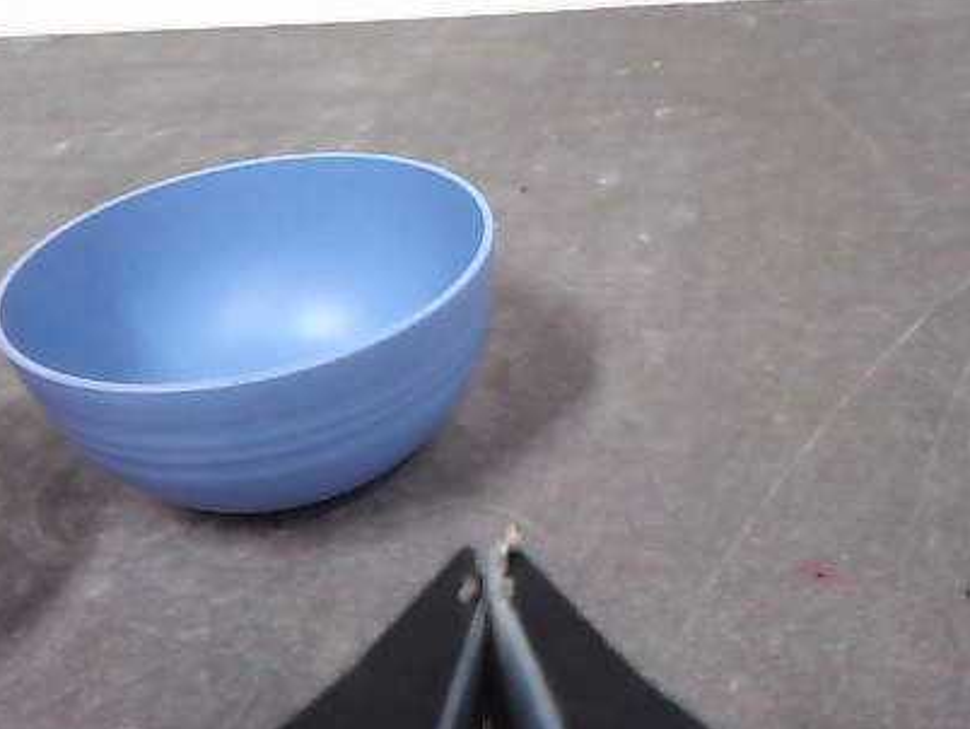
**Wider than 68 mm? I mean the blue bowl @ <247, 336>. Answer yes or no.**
Yes

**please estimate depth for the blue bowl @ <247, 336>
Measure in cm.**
39 cm

